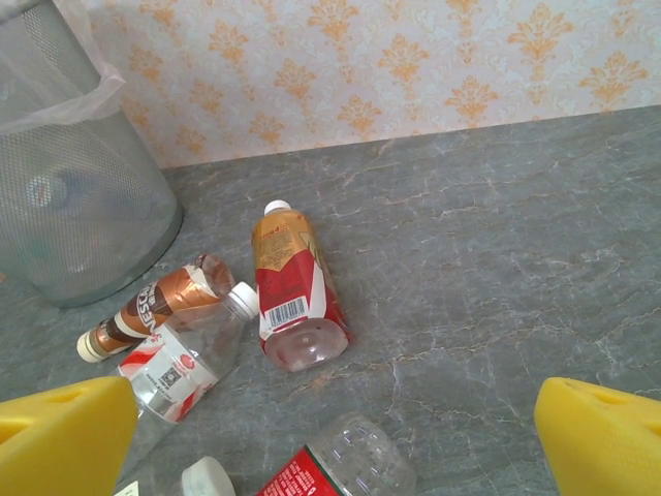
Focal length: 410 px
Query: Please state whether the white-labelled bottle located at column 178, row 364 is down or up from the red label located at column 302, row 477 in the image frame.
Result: up
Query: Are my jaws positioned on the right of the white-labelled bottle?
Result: yes
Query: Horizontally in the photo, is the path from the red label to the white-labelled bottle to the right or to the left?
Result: left
